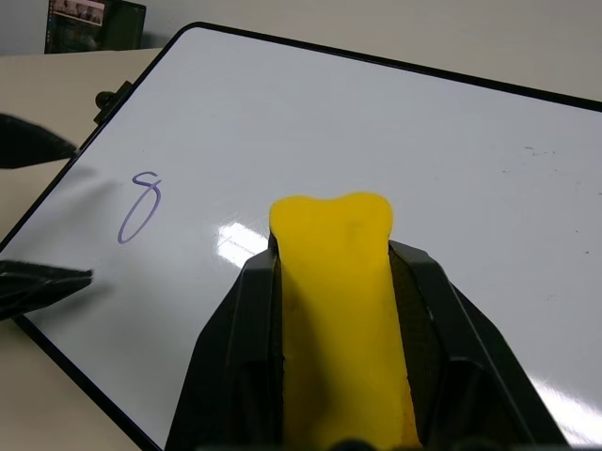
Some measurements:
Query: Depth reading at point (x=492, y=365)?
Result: 61 mm
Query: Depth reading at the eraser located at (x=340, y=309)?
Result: 87 mm
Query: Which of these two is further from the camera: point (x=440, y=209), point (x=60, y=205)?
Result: point (x=60, y=205)
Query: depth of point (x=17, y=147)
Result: 172 mm
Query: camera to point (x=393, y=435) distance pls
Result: 76 mm
